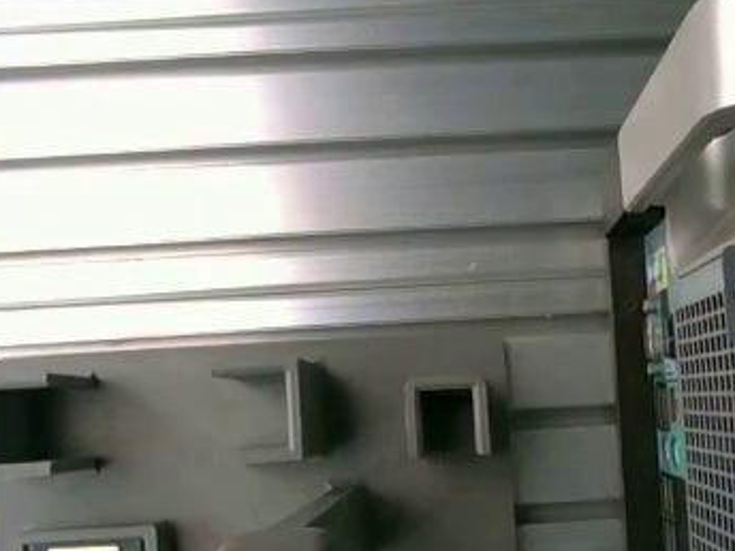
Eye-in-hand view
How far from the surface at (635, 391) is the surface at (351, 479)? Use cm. Roughly 12 cm
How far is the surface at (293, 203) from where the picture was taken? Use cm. Roughly 38 cm
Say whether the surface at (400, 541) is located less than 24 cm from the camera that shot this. No
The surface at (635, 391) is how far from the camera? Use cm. Roughly 33 cm
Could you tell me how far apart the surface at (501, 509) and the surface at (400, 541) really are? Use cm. Roughly 4 cm
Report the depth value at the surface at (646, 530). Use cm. Roughly 32 cm
